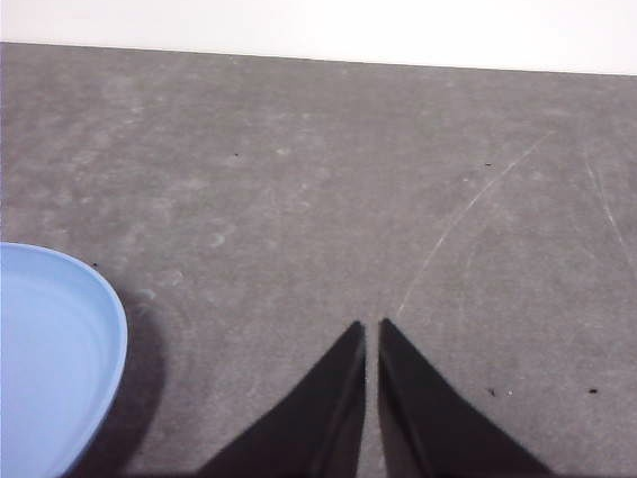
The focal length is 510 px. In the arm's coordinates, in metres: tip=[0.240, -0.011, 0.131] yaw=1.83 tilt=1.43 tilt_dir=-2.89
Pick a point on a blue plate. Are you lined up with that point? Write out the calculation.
Blue plate: at (51, 359)
Where the gripper would land if it went straight down: below the image
Error right in the image ≈ -0.154 m
Error up in the image ≈ 0.090 m
Image right, in the arm's axes = (cos(yaw), sin(yaw)) = (cos(1.83), sin(1.83)) = (-0.256, 0.967)
Image up, in the arm's axes = (-sin(yaw), cos(yaw)) = (-0.967, -0.256)
Move = error right · image right + error up · image up = -0.154 · (-0.256, 0.967) + 0.090 · (-0.967, -0.256) = (-0.048, -0.172) m
New position = tip + move = (0.240, -0.011) + (-0.048, -0.172) = (0.192, -0.183) m
Length of the move = √((-0.048)² + (-0.172)²) = 0.179 m
Lined up (within 0.02 m)? 0.179 ≥ 0.02, so no
